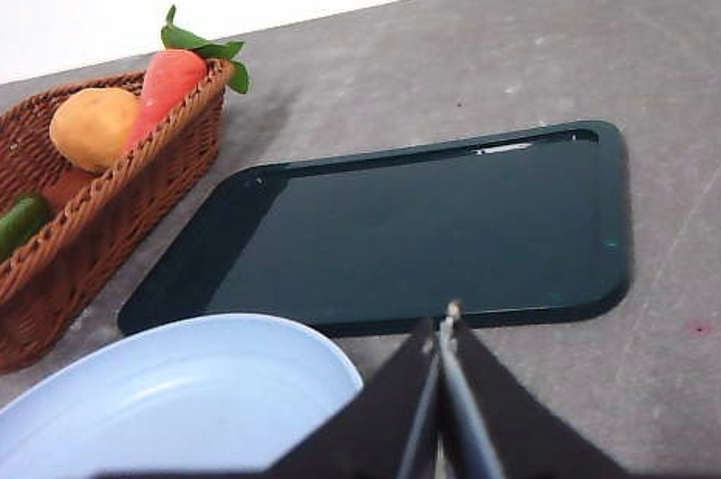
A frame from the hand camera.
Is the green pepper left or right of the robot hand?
left
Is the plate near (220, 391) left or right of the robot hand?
left
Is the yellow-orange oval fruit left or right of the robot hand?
left
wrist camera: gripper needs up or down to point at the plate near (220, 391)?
The answer is down.
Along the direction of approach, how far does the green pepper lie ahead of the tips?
I'd say 28.2cm.
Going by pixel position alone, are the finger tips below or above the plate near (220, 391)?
In the 2D image, the finger tips are above the plate near (220, 391).
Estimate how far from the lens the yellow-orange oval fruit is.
The yellow-orange oval fruit sits about 48.5cm away.
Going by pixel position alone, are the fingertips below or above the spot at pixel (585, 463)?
In the 2D image, the fingertips are above the spot at pixel (585, 463).
